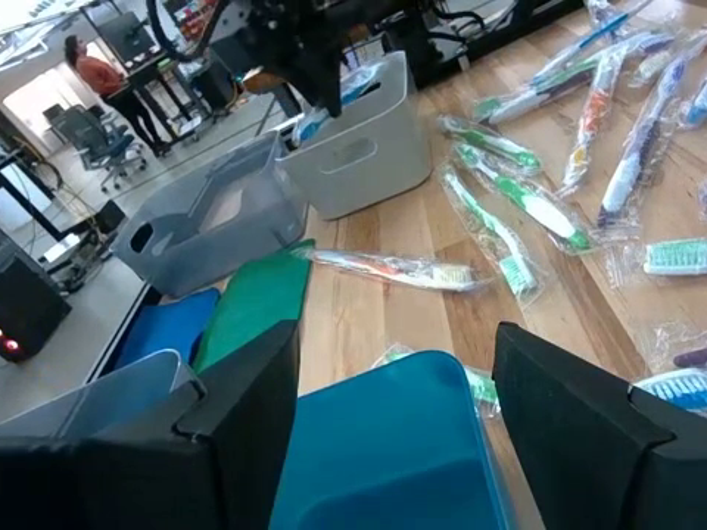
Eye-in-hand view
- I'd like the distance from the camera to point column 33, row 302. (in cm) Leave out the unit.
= 326.1
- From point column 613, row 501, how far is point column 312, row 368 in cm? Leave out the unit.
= 28.0
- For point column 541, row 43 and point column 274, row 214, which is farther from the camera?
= point column 541, row 43
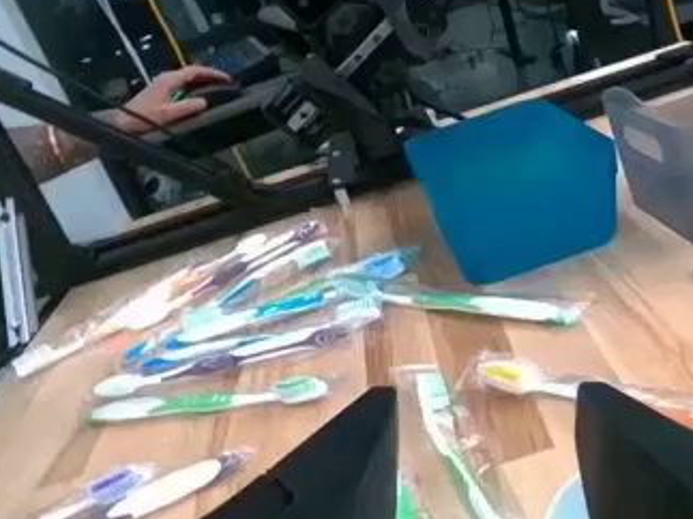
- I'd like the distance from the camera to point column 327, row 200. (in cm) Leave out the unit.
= 73.4
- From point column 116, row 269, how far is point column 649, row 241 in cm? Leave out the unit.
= 55.0
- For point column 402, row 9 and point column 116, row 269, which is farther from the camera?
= point column 116, row 269
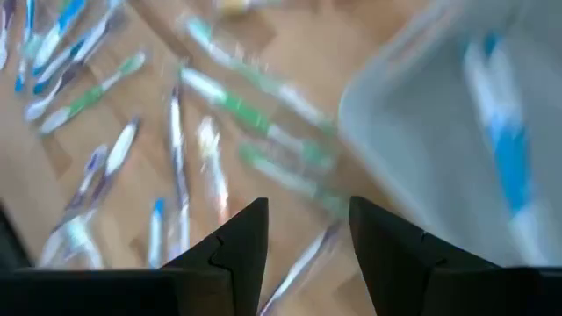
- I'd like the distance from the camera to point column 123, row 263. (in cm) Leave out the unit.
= 30.3
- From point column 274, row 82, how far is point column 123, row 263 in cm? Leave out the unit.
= 25.2
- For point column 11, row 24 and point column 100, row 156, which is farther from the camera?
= point column 11, row 24
